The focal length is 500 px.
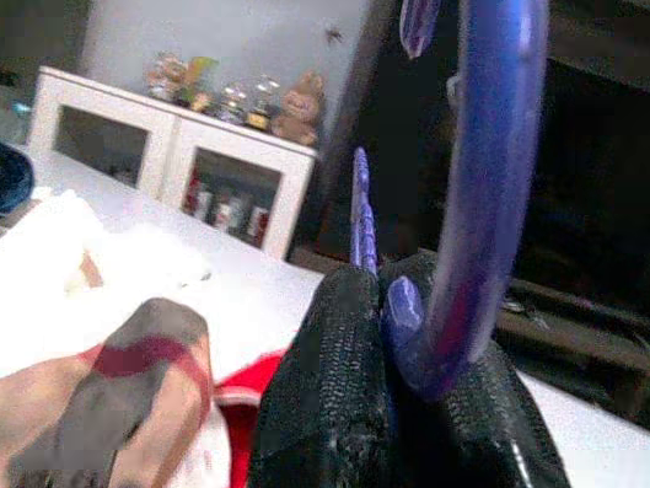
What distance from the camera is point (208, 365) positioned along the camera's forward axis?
24.6cm

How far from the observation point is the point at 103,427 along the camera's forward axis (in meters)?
0.20

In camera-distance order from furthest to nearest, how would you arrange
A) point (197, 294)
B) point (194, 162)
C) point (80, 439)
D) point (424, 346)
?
point (194, 162) → point (197, 294) → point (80, 439) → point (424, 346)

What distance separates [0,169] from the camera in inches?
20.90

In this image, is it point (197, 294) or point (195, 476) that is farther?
point (197, 294)

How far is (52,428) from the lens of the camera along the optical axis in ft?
0.62

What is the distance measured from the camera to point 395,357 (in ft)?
0.21

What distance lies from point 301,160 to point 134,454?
1.20 meters

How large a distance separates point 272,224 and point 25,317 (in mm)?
1106

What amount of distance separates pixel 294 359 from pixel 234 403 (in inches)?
8.03

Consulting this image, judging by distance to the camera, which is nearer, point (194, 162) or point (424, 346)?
point (424, 346)

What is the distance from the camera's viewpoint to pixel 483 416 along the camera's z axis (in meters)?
0.06

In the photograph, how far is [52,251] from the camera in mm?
346

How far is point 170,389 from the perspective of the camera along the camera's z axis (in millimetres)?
216

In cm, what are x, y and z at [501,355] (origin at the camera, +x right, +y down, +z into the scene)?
(2.4, 1.5, 6.8)

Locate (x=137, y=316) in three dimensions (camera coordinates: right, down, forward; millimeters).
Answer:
(-97, 37, 258)

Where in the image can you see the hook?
[474, 159]
